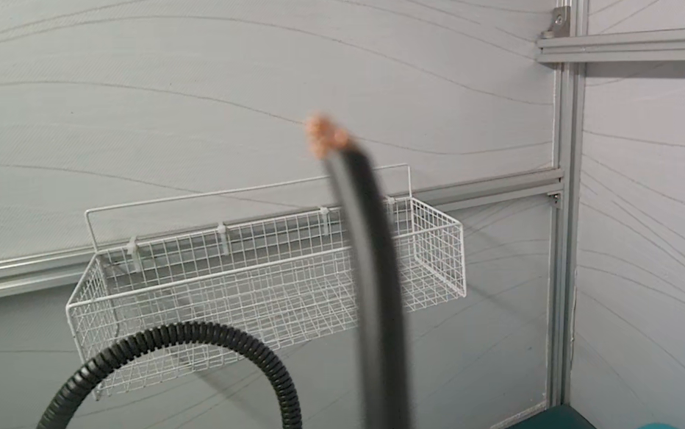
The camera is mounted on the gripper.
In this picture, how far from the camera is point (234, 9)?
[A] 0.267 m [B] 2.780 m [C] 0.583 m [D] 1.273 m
C
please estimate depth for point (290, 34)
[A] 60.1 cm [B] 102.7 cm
A
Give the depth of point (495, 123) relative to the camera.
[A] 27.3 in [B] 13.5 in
A
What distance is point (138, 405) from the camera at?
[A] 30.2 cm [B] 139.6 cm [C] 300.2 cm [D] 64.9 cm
D
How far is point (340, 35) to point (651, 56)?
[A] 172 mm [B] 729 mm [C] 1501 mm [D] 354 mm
D
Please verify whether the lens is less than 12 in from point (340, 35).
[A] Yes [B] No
B
